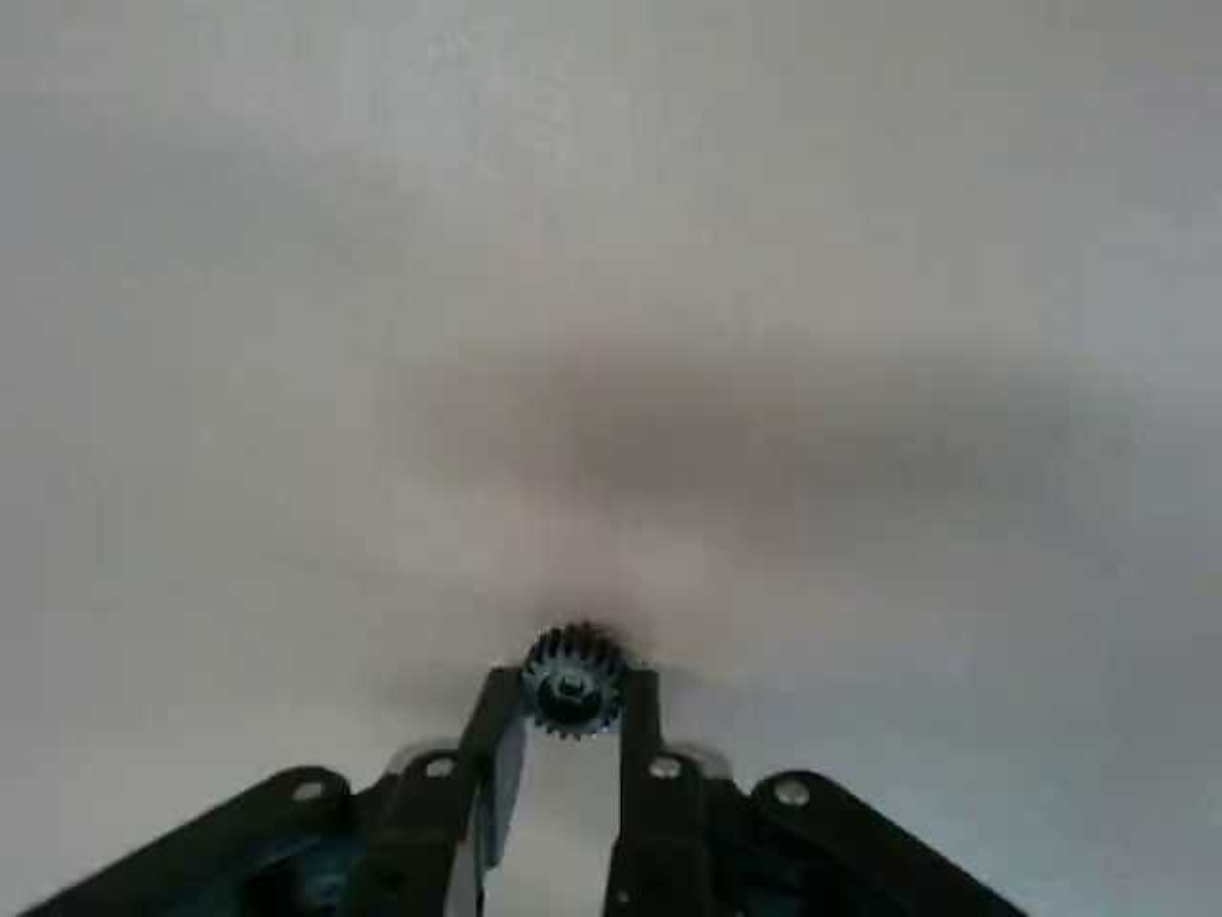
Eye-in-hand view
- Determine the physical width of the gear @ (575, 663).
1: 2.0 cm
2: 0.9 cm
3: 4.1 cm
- 1: 2.0 cm
